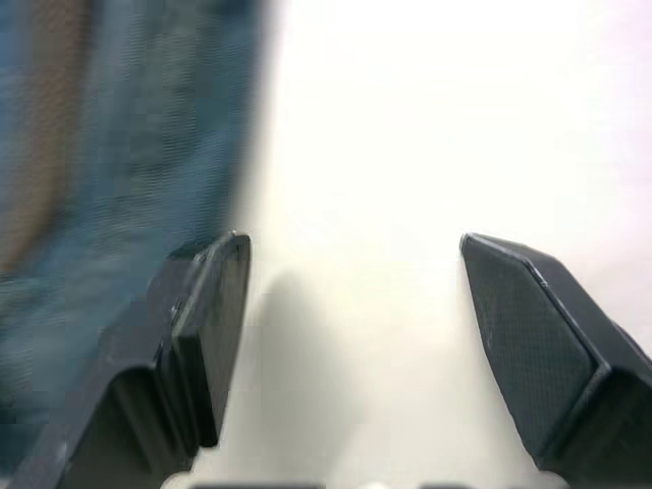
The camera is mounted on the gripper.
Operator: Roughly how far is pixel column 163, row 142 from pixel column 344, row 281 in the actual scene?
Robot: 63 millimetres.
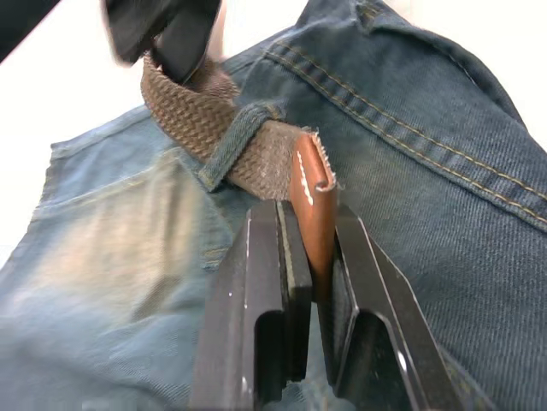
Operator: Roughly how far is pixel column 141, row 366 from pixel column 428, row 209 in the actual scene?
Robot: 162 millimetres.
